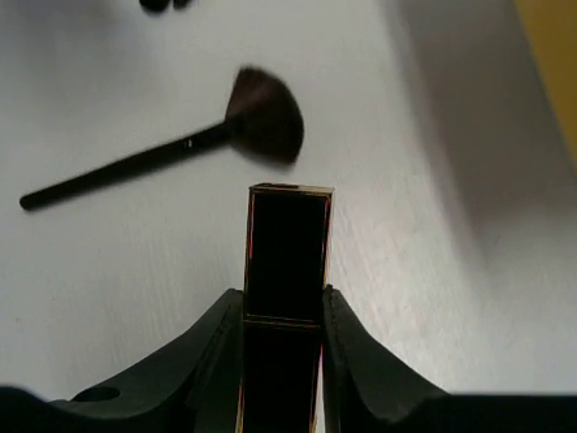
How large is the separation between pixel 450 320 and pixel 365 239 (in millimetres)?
73

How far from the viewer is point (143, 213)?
1.096 ft

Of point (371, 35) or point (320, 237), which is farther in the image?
point (371, 35)

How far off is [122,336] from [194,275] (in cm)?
5.7

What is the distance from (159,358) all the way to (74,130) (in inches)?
11.72

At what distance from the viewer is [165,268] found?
0.32 metres

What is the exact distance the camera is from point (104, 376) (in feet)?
1.00

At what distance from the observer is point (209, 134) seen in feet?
1.12

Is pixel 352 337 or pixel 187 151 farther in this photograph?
pixel 187 151

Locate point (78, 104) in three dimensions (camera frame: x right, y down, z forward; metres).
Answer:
(-0.144, -0.076, 0.357)

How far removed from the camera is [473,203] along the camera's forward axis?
1.090ft

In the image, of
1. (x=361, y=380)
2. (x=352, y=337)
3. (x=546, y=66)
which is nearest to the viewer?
(x=361, y=380)

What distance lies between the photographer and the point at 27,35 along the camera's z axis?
0.37 metres

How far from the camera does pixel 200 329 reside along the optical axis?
10.9cm

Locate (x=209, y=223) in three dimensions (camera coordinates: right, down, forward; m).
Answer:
(-0.051, 0.005, 0.332)

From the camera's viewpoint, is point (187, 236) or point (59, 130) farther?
point (59, 130)

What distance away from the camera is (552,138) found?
0.34m

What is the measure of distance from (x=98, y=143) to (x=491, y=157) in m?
0.27

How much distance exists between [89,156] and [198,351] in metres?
0.28

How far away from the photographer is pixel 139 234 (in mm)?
330

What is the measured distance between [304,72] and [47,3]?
0.639 feet

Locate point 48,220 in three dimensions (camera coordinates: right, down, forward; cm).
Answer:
(-15.5, 0.3, 33.4)

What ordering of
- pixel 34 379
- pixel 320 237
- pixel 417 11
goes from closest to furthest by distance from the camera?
pixel 320 237 < pixel 34 379 < pixel 417 11
